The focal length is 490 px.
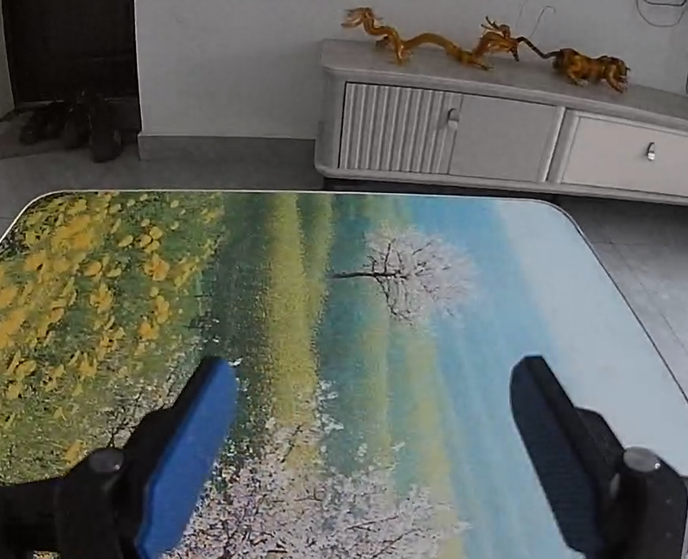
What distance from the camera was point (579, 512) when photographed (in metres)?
0.071

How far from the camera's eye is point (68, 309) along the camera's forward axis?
1.115 feet

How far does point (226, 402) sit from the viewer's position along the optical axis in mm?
106

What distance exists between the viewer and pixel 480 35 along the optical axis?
1.255m

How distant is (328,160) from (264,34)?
0.439 metres

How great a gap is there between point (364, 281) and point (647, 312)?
102.7cm

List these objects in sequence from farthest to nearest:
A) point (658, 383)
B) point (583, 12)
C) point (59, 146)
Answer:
point (59, 146) > point (583, 12) > point (658, 383)

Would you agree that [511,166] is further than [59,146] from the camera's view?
No

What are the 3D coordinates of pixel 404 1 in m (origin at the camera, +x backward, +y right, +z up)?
(-1.197, 0.162, 0.771)

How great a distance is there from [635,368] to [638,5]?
1472mm

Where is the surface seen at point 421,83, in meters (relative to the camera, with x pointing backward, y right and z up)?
(-1.089, 0.182, 0.467)

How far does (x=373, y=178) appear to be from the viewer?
1.262m

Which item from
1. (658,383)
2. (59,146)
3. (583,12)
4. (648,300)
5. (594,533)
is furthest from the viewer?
(59,146)

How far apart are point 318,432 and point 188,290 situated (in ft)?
0.524

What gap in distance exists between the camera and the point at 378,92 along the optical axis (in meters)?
1.107

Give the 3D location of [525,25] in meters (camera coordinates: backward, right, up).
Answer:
(-1.235, 0.535, 0.747)

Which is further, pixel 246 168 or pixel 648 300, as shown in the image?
pixel 246 168

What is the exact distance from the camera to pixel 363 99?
111.7 centimetres

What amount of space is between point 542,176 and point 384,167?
45.1 cm

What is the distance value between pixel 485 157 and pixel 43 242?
1098mm

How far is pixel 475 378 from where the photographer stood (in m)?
0.318

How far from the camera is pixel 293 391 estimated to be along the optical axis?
0.996 ft
